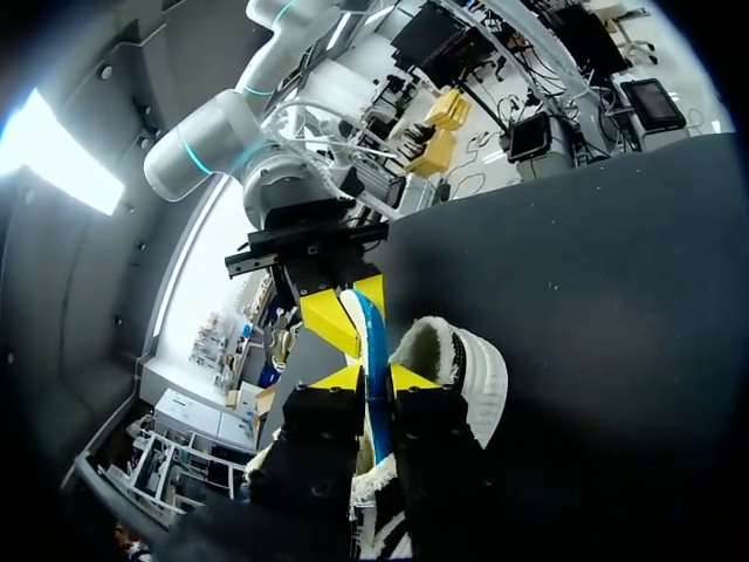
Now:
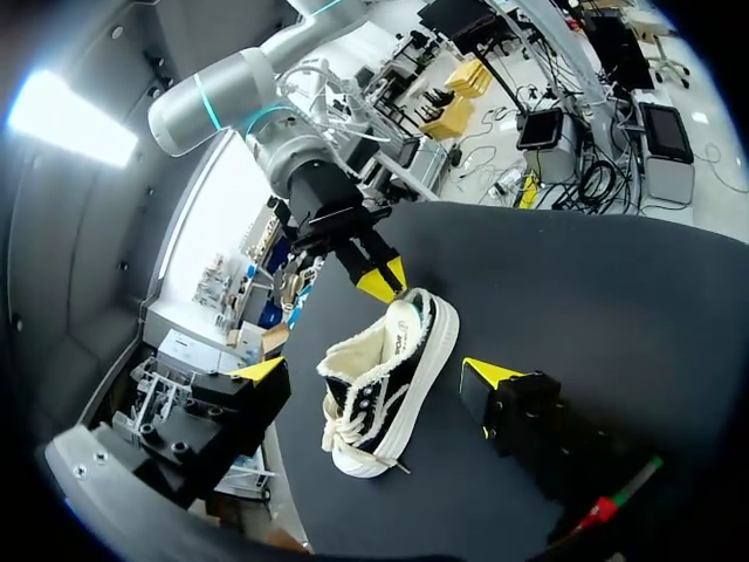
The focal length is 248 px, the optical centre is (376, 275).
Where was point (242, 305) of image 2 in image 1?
[240, 365]
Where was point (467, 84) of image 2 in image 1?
[447, 116]
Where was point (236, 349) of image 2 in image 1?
[236, 410]
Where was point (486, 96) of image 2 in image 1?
[466, 126]
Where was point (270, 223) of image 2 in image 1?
[264, 280]
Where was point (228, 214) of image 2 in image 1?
[221, 272]
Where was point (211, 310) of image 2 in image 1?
[209, 370]
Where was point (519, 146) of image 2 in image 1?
[510, 159]
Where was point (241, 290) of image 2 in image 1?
[238, 350]
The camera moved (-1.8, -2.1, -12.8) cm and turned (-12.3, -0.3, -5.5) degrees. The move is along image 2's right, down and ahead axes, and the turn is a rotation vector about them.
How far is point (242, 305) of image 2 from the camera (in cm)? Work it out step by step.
In image 1: (240, 365)
Lens distortion: too large to triangulate
Depth by eye ≈ 421.2 cm
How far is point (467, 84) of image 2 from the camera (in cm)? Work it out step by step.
In image 1: (447, 116)
Lens distortion: too large to triangulate
Depth by eye ≈ 183.9 cm
